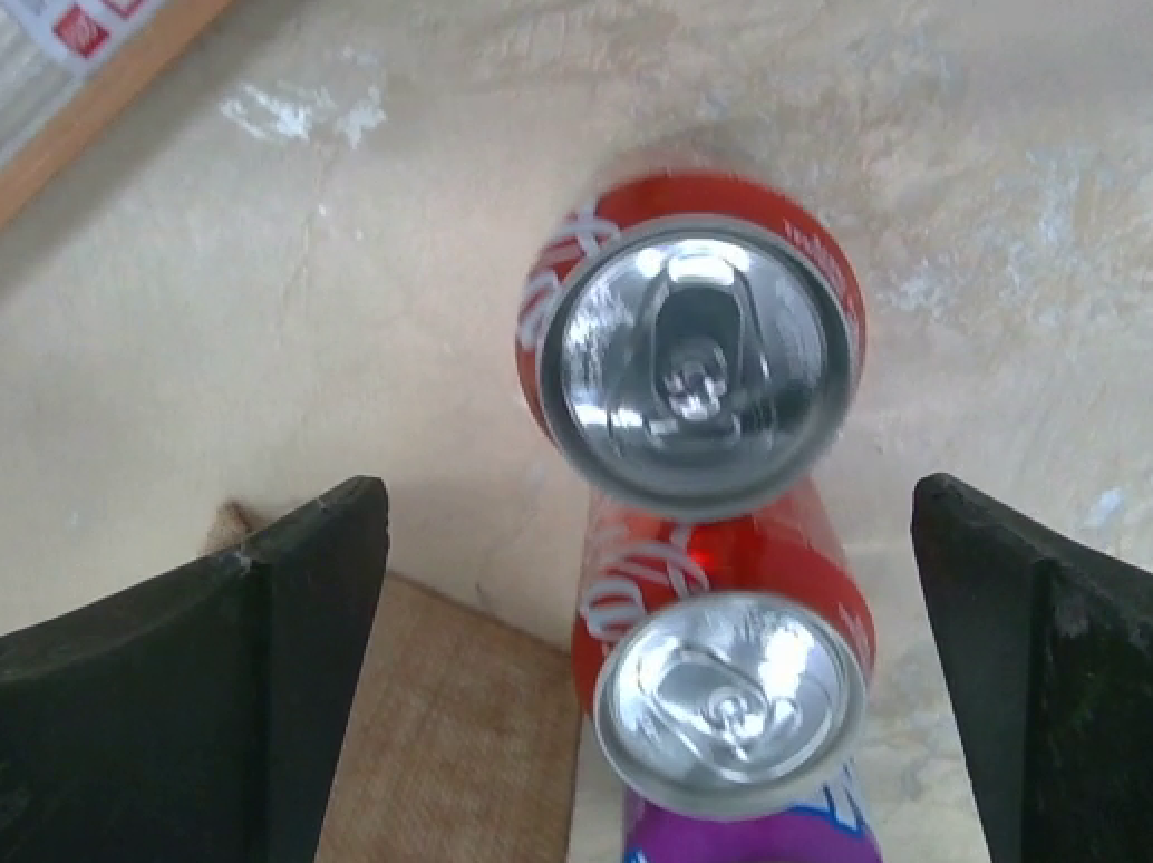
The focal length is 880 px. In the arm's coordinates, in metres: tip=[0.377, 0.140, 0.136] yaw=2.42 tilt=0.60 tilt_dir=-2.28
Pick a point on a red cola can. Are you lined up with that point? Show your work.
Red cola can: pixel (690, 344)
Going straight down, the gripper lands at: (650, 480)
Error right in the image: about 0.007 m
Error up in the image: about 0.026 m
Image right, in the arm's axes = (cos(yaw), sin(yaw)) = (cos(2.42), sin(2.42)) = (-0.751, 0.661)
Image up, in the arm's axes = (-sin(yaw), cos(yaw)) = (-0.661, -0.751)
Move = error right * image right + error up * image up = 0.007 * (-0.751, 0.661) + 0.026 * (-0.661, -0.751) = (-0.022, -0.015) m
Goal = tip + move = (0.377, 0.140) + (-0.022, -0.015) = (0.355, 0.125) m
Distance to move = sqrt((-0.022)^2 + (-0.015)^2) = 0.027 m
Lined up (within 0.02 m)? 0.027 >= 0.02, so no
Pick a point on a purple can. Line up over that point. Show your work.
Purple can: pixel (812, 855)
Going straight down, the gripper lands at: (650, 480)
Error right in the image: about 0.036 m
Error up in the image: about -0.094 m
Image right, in the arm's axes = (cos(yaw), sin(yaw)) = (cos(2.42), sin(2.42)) = (-0.751, 0.661)
Image up, in the arm's axes = (-sin(yaw), cos(yaw)) = (-0.661, -0.751)
Move = error right * image right + error up * image up = 0.036 * (-0.751, 0.661) + (-0.094) * (-0.661, -0.751) = (0.035, 0.094) m
Goal = tip + move = (0.377, 0.140) + (0.035, 0.094) = (0.412, 0.234) m
Distance to move = sqrt(0.035^2 + 0.094^2) = 0.100 m
Lined up to begin with (within 0.02 m)? 0.100 >= 0.02, so no
